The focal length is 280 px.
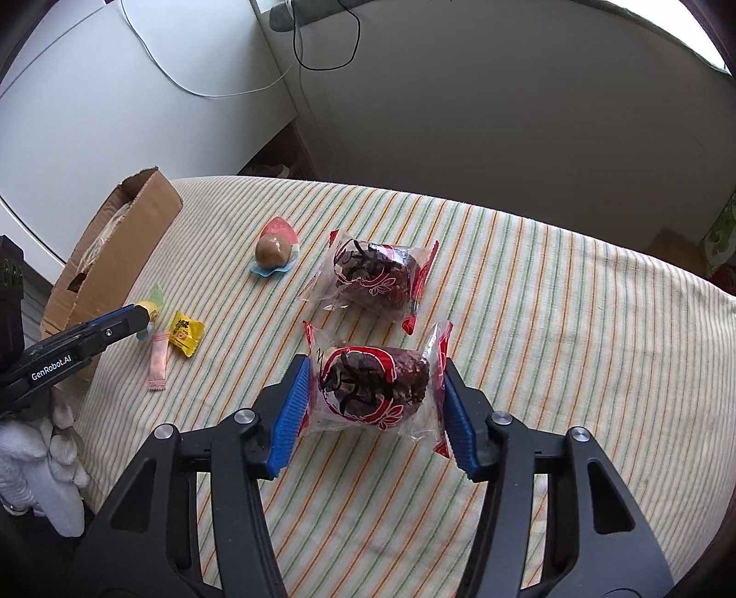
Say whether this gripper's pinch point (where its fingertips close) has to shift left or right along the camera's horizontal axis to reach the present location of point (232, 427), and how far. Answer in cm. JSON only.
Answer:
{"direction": "left", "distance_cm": 4.0}

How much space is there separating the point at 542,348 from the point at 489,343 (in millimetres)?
30

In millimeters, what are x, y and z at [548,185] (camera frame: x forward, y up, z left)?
(471, 222, -370)

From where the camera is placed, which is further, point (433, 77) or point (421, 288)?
point (433, 77)

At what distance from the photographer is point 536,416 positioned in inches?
4.42

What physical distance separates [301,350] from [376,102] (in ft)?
1.792

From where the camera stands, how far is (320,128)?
618mm

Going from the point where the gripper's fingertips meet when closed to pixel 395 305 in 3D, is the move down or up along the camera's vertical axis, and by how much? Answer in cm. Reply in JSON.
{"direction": "up", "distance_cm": 3.0}

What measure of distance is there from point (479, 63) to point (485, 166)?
0.749 ft

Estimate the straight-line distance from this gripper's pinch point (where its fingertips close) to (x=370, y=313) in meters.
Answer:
0.040

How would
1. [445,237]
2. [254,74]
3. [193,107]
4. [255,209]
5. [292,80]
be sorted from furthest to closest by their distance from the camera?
[292,80], [254,74], [193,107], [255,209], [445,237]

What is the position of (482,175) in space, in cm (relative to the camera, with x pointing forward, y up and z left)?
(53.9, 25.2, -24.1)

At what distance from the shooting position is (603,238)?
1.598 feet

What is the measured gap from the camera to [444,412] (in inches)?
3.74

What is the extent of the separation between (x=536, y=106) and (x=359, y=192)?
1.335 feet

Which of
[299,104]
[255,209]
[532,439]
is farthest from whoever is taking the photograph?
[299,104]

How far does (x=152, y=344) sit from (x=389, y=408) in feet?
0.715

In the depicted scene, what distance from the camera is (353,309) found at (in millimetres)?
165

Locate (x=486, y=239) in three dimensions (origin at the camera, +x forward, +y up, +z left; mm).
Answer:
(169, 34, -75)

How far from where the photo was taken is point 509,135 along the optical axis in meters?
0.428

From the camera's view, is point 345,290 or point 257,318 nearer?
point 345,290

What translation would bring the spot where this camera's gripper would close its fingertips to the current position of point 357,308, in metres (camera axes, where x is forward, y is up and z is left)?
(0.036, 0.027, 0.009)

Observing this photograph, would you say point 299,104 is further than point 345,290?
Yes

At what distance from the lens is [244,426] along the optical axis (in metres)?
0.068

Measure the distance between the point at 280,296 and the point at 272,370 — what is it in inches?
2.01

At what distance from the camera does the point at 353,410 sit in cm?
9.9

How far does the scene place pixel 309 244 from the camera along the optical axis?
0.198 m
